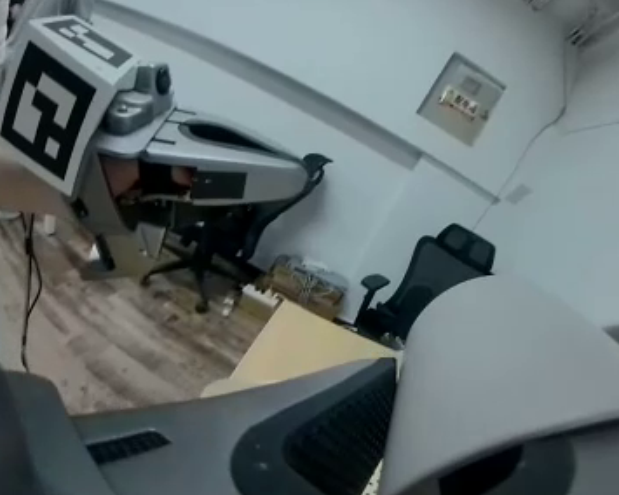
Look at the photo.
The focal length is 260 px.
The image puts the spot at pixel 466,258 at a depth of 1.30 m.
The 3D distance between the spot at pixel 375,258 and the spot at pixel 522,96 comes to 1.64 m.
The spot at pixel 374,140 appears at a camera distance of 1.74 m.
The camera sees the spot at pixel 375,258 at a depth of 1.91 m.
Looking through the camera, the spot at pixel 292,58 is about 1.68 m away.
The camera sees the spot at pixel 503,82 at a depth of 1.30 m.
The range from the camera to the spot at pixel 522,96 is 1.28 m.
